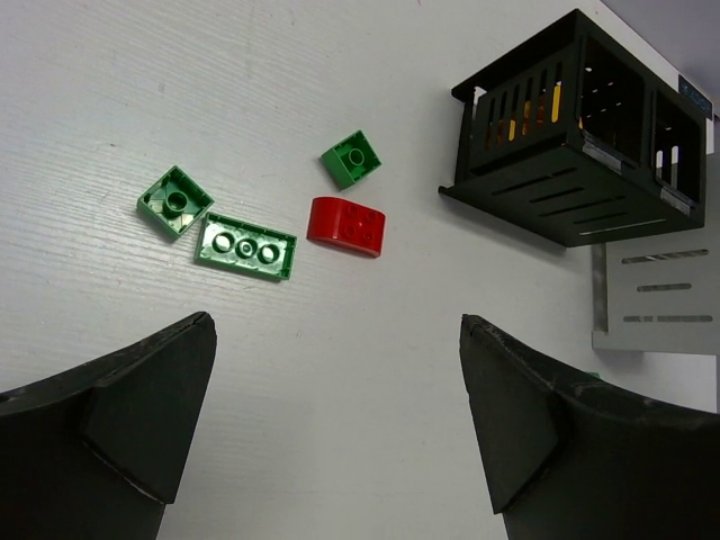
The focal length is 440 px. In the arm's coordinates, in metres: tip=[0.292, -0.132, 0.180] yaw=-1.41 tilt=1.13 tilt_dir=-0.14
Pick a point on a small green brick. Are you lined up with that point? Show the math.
Small green brick: pixel (351, 160)
Going straight down, the gripper lands at: (211, 333)
Error right in the image ~ 0.097 m
Error up in the image ~ 0.135 m
Image right, in the arm's axes = (cos(yaw), sin(yaw)) = (cos(-1.41), sin(-1.41)) = (0.160, -0.987)
Image up, in the arm's axes = (-sin(yaw), cos(yaw)) = (0.987, 0.160)
Move = error right * image right + error up * image up = 0.097 * (0.160, -0.987) + 0.135 * (0.987, 0.160) = (0.149, -0.074) m
New position = tip + move = (0.292, -0.132) + (0.149, -0.074) = (0.441, -0.206) m
Distance to move = sqrt(0.149**2 + (-0.074)**2) = 0.166 m
Lined up (within 0.02 m)? 0.166 >= 0.02, so no
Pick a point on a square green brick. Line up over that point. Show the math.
Square green brick: pixel (173, 201)
Going straight down, the gripper lands at: (211, 333)
Error right in the image ~ -0.030 m
Error up in the image ~ 0.081 m
Image right, in the arm's axes = (cos(yaw), sin(yaw)) = (cos(-1.41), sin(-1.41)) = (0.160, -0.987)
Image up, in the arm's axes = (-sin(yaw), cos(yaw)) = (0.987, 0.160)
Move = error right * image right + error up * image up = -0.030 * (0.160, -0.987) + 0.081 * (0.987, 0.160) = (0.075, 0.043) m
New position = tip + move = (0.292, -0.132) + (0.075, 0.043) = (0.367, -0.089) m
Distance to move = sqrt(0.075**2 + 0.043**2) = 0.086 m
Already lined up (within 0.02 m)? 0.086 >= 0.02, so no
